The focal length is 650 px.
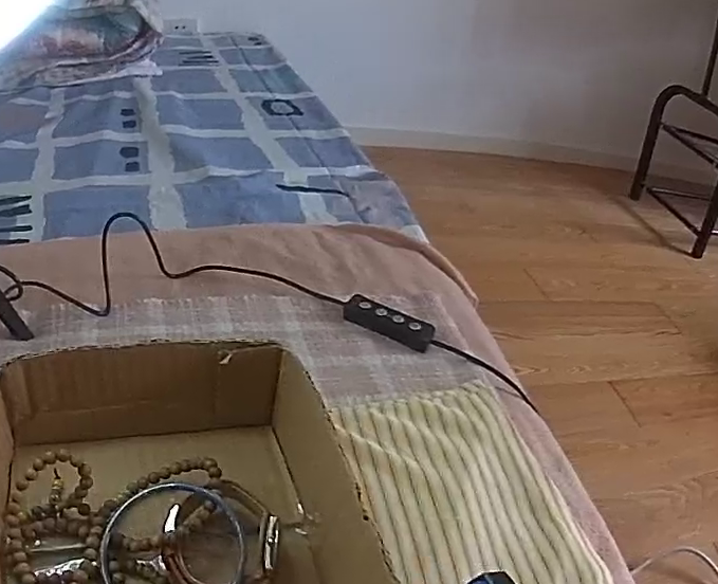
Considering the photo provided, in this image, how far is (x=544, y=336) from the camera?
3.770 ft

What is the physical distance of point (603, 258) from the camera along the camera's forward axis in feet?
4.806

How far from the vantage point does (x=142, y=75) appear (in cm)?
106.7

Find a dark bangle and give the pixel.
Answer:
[172, 559]

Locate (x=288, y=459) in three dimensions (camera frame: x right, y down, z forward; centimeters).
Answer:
(-3.8, 9.3, 35.2)

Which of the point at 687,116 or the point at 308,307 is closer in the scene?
the point at 308,307

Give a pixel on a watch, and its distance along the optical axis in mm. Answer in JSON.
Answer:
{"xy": [268, 543], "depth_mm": 281}

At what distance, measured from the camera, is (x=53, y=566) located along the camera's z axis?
26.9cm

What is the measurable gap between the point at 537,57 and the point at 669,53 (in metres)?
0.516

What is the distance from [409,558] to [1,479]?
221 millimetres

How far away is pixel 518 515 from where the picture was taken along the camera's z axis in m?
0.356

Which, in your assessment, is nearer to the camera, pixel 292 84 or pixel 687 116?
pixel 292 84

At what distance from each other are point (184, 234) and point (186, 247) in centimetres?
2.4

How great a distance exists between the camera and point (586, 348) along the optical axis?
1.146m

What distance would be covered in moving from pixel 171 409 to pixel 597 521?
28.2 centimetres

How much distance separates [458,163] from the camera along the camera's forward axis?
1.789 m

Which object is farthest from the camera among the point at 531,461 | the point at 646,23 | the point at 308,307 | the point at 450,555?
the point at 646,23

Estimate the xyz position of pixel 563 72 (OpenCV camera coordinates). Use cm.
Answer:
(64.3, -65.8, 182.8)

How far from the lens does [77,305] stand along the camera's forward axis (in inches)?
17.85
